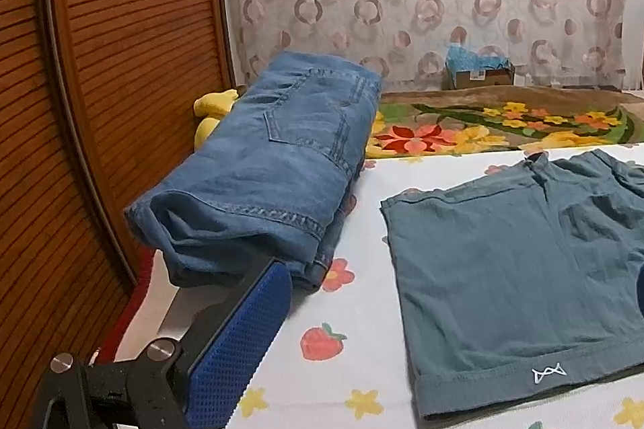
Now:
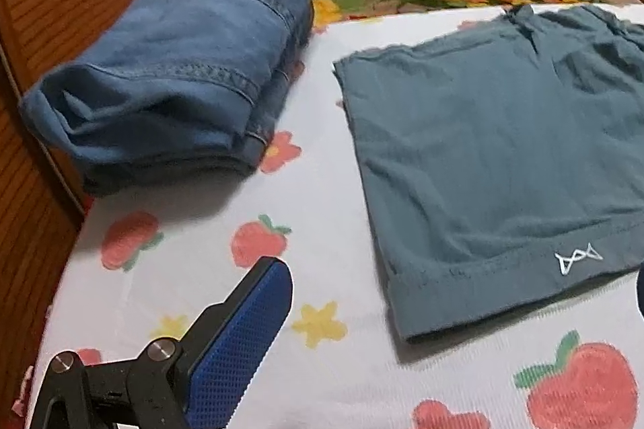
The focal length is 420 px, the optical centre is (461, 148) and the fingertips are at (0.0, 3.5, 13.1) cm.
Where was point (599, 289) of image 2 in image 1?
[561, 395]
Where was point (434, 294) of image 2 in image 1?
[445, 390]
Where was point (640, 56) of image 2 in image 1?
[631, 206]
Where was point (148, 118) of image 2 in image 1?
[239, 244]
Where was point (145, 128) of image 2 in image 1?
[235, 250]
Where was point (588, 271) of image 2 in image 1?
[554, 382]
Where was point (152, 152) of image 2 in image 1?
[240, 268]
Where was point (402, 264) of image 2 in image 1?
[425, 369]
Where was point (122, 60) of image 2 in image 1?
[213, 189]
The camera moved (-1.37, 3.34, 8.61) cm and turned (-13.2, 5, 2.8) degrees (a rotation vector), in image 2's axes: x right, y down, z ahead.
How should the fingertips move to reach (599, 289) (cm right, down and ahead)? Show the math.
In image 1: (561, 395)
Lens distortion: too large to triangulate
Depth ≈ 17.7 cm
Right of the camera ≈ 6.3 cm
Down from the camera ≈ 6.5 cm
Offset = (right, down, depth) - fingertips = (6.3, 6.5, 17.7) - (0.0, 3.5, 13.1) = (6.3, 3.0, 4.6) cm
If I closed now, would that point be between the fingertips? no
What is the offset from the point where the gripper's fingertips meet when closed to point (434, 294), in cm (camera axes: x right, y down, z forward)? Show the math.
In image 1: (445, 390)
Lens distortion: too large to triangulate
Depth ≈ 16.6 cm
Right of the camera ≈ -1.1 cm
Down from the camera ≈ 6.0 cm
Offset = (right, down, depth) - fingertips = (-1.1, 6.0, 16.6) - (0.0, 3.5, 13.1) = (-1.1, 2.5, 3.5) cm
If I closed now, would that point be between the fingertips? no
